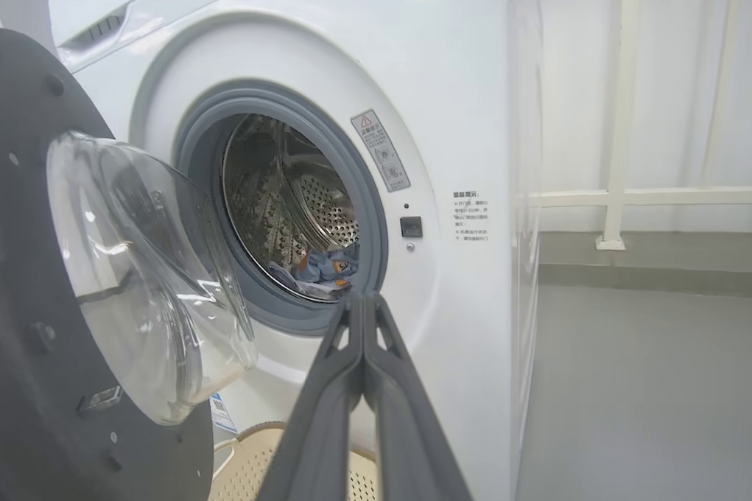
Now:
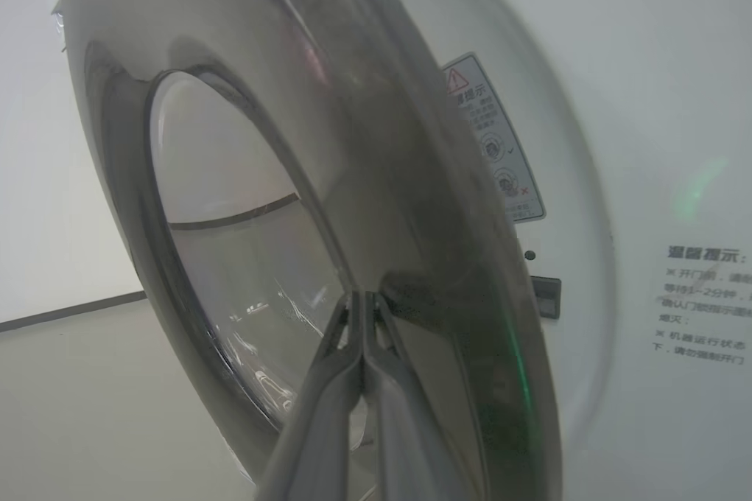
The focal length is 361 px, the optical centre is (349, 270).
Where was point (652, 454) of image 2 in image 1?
[466, 296]
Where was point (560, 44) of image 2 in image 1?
[406, 107]
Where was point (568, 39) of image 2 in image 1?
[408, 106]
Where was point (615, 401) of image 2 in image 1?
[448, 273]
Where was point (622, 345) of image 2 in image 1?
[447, 243]
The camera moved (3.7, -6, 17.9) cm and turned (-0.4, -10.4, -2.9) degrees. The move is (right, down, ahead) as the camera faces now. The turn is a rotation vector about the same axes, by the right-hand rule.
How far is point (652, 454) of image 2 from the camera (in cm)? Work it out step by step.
Same point in image 1: (466, 296)
Lens distortion: too large to triangulate
Depth by eye ≈ 17.3 cm
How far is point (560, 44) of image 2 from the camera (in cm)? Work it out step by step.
Same point in image 1: (406, 107)
Lens distortion: small
Without the rotation = (406, 107) rotated by (0.4, 10.4, 2.9) degrees = (485, 101)
Disparity in x = 485 - 560 = -75 px
Pixels from centre = 485 - 349 = 136 px
Depth = (focal length × move right - pixels from centre × move ahead) / disparity = (361 × 3.7 - 136 × 17.9) / (-75) = (1335.7 - 2434.4) / (-75) = -1098.7 / (-75) = 14.6 cm
